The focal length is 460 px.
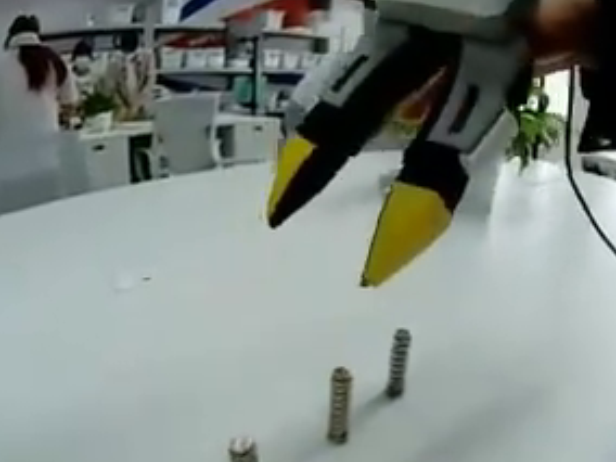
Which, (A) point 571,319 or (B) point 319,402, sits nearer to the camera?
(B) point 319,402

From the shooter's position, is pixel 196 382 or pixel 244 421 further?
pixel 196 382

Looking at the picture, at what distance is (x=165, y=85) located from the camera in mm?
5178

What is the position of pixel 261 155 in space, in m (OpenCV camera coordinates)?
(-0.352, -0.567, 3.383)

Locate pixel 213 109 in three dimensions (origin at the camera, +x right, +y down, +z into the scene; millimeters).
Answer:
(-644, -824, 2987)

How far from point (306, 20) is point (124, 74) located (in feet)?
8.709

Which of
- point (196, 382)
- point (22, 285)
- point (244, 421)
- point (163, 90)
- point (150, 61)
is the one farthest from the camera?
point (163, 90)

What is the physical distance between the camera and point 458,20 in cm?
18.9

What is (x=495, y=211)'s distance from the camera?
0.938 metres

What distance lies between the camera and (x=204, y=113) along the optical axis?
9.507 ft

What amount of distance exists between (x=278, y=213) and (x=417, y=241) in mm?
74

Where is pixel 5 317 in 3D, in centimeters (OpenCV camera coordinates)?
(-36.6, 8.7, 45.7)

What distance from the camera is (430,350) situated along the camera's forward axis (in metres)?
0.411

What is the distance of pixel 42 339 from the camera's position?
417 millimetres

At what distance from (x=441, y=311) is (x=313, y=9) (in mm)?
6232

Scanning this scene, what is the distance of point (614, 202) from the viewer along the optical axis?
1182 millimetres

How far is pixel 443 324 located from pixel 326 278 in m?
0.166

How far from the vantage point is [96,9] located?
173.27 inches

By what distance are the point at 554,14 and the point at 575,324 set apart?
387mm

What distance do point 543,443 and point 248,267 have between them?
422 millimetres

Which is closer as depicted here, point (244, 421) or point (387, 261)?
point (387, 261)

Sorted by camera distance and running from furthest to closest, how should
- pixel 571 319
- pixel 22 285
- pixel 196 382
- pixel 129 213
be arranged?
pixel 129 213, pixel 22 285, pixel 571 319, pixel 196 382

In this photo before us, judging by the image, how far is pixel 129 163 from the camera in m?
2.802
